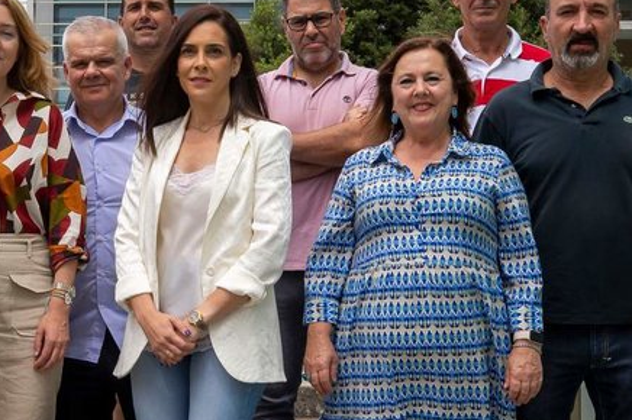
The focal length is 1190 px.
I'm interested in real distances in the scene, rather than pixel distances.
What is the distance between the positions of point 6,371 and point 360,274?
3.27ft

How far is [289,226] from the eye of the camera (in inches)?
125

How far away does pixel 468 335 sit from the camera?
10.5ft

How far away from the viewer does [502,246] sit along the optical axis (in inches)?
128

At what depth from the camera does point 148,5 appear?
387 centimetres

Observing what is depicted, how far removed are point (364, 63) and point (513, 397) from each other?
43.0ft

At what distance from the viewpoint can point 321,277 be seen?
3.30 metres

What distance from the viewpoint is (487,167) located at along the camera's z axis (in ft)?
10.7

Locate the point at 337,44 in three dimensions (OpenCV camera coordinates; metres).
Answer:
(0.07, -0.57, 4.14)

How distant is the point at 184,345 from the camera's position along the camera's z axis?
302cm

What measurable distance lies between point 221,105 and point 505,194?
80cm

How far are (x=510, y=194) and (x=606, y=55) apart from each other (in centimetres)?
50

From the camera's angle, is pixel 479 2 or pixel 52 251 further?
pixel 479 2

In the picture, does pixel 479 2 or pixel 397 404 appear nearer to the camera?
pixel 397 404

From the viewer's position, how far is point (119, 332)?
337 centimetres

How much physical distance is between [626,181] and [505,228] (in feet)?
1.18

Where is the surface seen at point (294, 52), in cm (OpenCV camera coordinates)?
(-8, -55, 424)

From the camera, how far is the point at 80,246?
3266 millimetres

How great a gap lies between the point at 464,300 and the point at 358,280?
0.93 ft

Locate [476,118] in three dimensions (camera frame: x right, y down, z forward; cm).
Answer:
(51, -30, 397)

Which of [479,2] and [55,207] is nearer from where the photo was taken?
[55,207]
